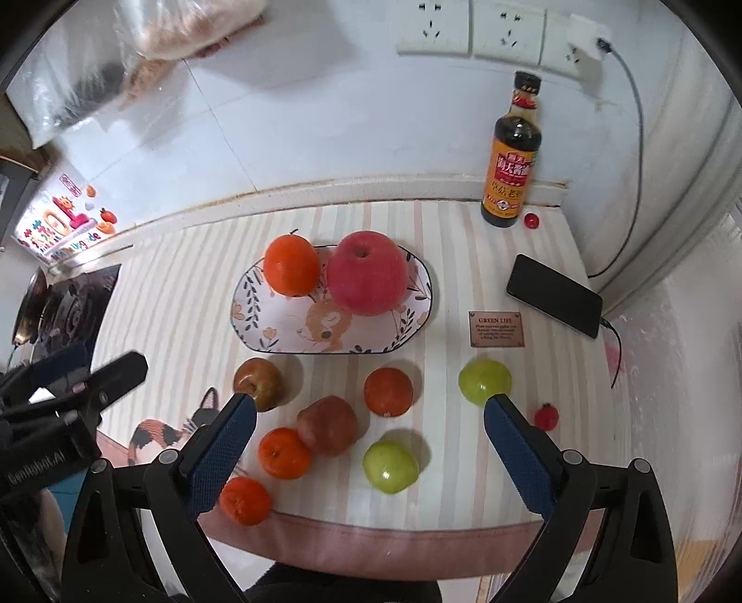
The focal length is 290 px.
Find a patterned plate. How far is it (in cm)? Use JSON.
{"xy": [269, 321], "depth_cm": 38.1}
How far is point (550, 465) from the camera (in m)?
0.06
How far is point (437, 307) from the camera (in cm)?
36.7
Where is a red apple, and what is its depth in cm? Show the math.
Pixel: (367, 269)
Edge pixels: (347, 310), (389, 238)
Size in the image = sqrt((389 - 347)^2 + (310 - 238)^2) = 83 px
Actual size ≈ 9.5 cm
Distance = focal length * actual size / size in the image = 290 * 9.5 / 83 = 33.2 cm
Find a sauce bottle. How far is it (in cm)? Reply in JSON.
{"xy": [516, 143], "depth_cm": 26.9}
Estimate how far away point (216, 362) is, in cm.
37.7
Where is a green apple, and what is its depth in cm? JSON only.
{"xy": [390, 467], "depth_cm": 25.7}
